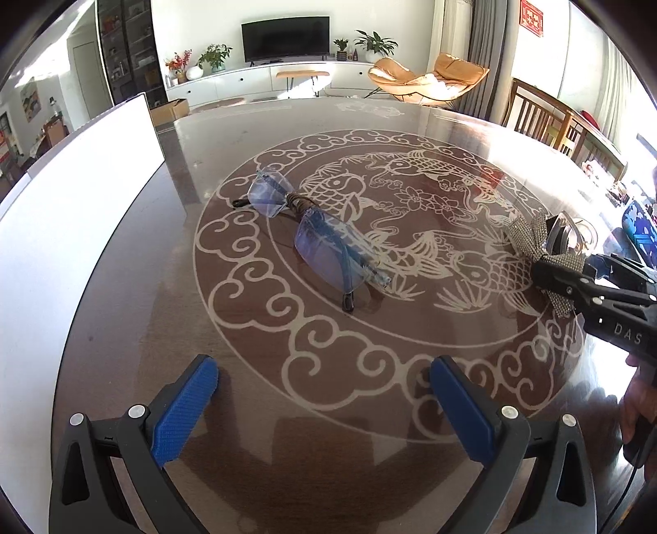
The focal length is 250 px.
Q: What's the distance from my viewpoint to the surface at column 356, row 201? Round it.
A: It's about 18 centimetres away.
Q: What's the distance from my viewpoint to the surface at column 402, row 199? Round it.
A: It's about 19 centimetres away.
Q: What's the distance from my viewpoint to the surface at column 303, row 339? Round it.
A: It's about 12 centimetres away.
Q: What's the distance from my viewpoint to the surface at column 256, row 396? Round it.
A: It's about 11 centimetres away.
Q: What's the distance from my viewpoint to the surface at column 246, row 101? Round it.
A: It's about 204 centimetres away.
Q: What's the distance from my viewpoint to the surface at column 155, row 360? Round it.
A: It's about 11 centimetres away.
